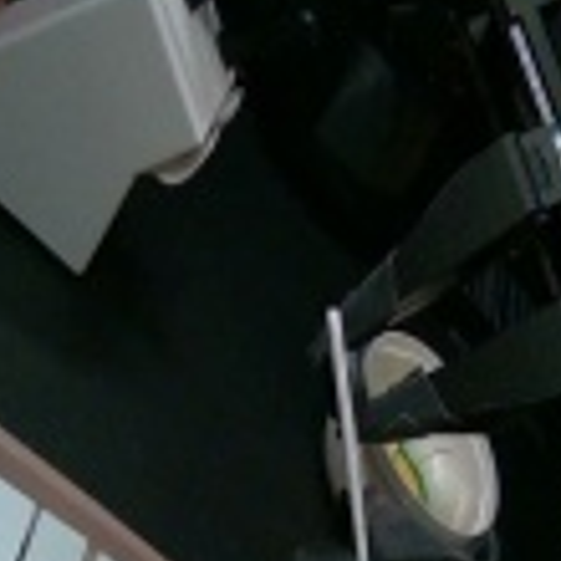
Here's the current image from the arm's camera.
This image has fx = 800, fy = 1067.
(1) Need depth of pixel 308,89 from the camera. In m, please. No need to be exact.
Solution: ~0.69 meters
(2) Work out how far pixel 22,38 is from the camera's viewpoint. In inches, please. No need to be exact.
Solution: ~17 inches
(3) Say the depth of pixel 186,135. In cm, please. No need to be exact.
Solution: ~42 centimeters
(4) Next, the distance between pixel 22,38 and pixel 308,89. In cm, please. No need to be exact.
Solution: ~31 centimeters
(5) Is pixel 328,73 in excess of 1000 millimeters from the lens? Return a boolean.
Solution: false
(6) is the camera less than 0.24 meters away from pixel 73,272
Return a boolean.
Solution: false
